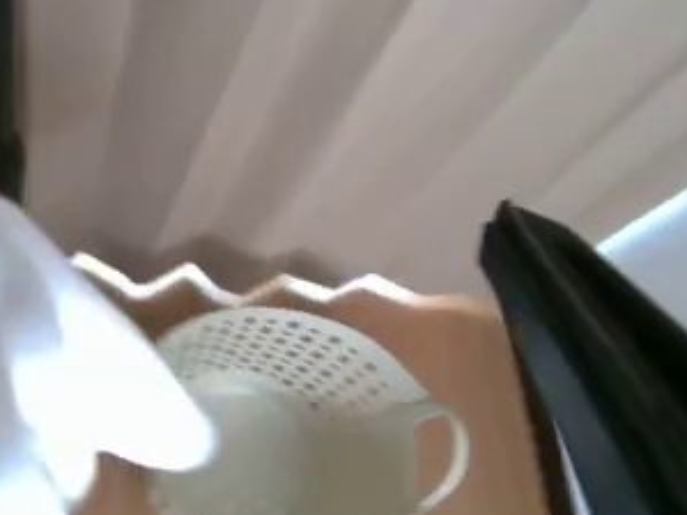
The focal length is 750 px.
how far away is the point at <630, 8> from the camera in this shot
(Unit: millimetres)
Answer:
Looks like 868 millimetres.
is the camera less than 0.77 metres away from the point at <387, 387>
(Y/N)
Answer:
N
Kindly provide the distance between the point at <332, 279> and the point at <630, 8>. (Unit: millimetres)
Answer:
753 millimetres
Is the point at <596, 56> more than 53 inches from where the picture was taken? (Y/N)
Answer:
N
